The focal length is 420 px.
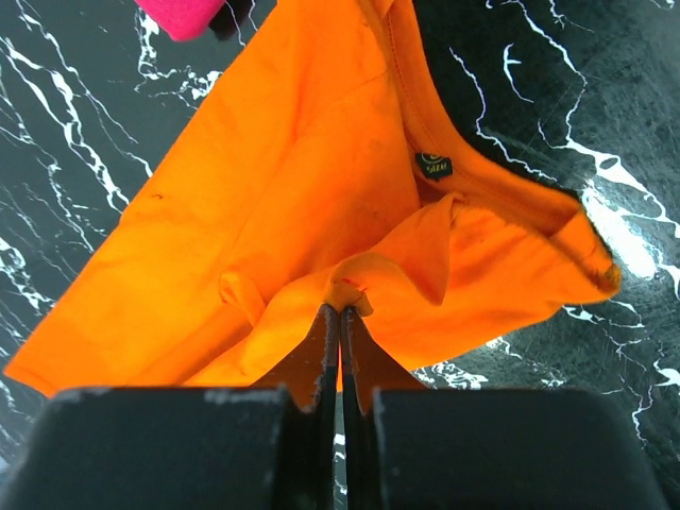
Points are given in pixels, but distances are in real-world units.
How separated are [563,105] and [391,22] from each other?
0.09 meters

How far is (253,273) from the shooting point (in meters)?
0.28

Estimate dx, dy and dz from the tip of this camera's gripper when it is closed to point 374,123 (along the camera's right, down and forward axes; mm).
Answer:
(17, -87, 57)

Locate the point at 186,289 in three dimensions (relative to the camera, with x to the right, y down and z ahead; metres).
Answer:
(-0.125, 0.024, 0.329)

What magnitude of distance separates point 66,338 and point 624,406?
500 mm

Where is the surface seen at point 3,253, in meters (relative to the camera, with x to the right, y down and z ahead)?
(-0.353, -0.006, 0.426)

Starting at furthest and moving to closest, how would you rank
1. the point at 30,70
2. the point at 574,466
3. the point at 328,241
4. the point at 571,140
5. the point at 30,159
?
the point at 30,159 → the point at 30,70 → the point at 328,241 → the point at 571,140 → the point at 574,466

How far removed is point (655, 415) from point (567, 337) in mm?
68

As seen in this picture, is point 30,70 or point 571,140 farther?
point 30,70

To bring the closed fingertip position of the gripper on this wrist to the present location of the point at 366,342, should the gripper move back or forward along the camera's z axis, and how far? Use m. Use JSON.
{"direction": "back", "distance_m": 0.044}

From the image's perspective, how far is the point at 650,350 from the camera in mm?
220

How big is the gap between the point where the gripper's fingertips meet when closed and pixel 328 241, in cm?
10.7

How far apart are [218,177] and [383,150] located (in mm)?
117

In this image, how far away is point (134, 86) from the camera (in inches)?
10.70

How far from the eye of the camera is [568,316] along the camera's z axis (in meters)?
0.23

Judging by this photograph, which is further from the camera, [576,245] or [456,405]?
[576,245]

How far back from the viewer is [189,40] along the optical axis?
9.54 inches

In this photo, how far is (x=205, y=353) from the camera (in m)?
0.34

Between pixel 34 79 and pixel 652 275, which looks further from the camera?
pixel 34 79

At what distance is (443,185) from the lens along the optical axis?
0.701 feet

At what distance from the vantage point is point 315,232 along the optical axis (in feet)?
0.82

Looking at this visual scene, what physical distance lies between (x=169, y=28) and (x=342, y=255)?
0.15 meters

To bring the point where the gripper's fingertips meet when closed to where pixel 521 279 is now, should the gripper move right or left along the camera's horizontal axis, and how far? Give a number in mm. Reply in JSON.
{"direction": "right", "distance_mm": 90}

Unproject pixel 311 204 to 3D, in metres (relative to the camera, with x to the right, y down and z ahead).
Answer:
(-0.019, -0.032, 0.242)

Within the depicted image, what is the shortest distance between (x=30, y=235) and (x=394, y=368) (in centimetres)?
43.7

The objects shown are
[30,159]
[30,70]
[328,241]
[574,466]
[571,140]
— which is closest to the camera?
[574,466]

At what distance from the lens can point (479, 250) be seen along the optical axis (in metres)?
0.21
